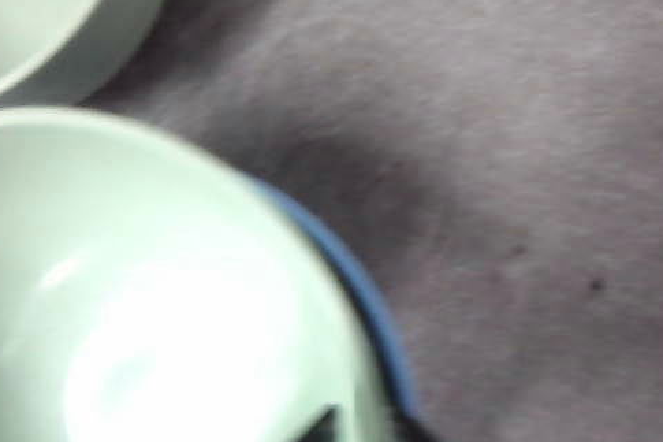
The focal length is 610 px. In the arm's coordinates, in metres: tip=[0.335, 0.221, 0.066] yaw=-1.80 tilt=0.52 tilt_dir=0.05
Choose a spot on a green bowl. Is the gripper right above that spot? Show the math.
Green bowl: at (120, 356)
Spot straight below the gripper: (363, 419)
Offset right in the picture: about -0.073 m
Offset up in the picture: about 0.015 m
Picture right, in the arm's axes = (cos(yaw), sin(yaw)) = (cos(-1.80), sin(-1.80)) = (-0.227, -0.974)
Picture up, in the arm's axes = (-sin(yaw), cos(yaw)) = (0.974, -0.227)
Move = offset right * picture right + offset up * picture up = -0.073 * (-0.227, -0.974) + 0.015 * (0.974, -0.227) = (0.031, 0.068) m
Target = tip + move = (0.335, 0.221) + (0.031, 0.068) = (0.366, 0.289) m
Length of the move = sqrt(0.031^2 + 0.068^2) = 0.075 m
Lined up (within 0.02 m)? 0.075 >= 0.02, so no
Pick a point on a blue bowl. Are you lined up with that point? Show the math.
Blue bowl: at (382, 345)
Spot straight below the gripper: (363, 419)
Offset right in the picture: about 0.003 m
Offset up in the picture: about 0.017 m
Picture right, in the arm's axes = (cos(yaw), sin(yaw)) = (cos(-1.80), sin(-1.80)) = (-0.227, -0.974)
Picture up, in the arm's axes = (-sin(yaw), cos(yaw)) = (0.974, -0.227)
Move = offset right * picture right + offset up * picture up = 0.003 * (-0.227, -0.974) + 0.017 * (0.974, -0.227) = (0.016, -0.007) m
Target = tip + move = (0.335, 0.221) + (0.016, -0.007) = (0.351, 0.214) m
Length of the move = sqrt(0.016^2 + (-0.007)^2) = 0.017 m
Lined up (within 0.02 m)? 0.017 < 0.02, so yes
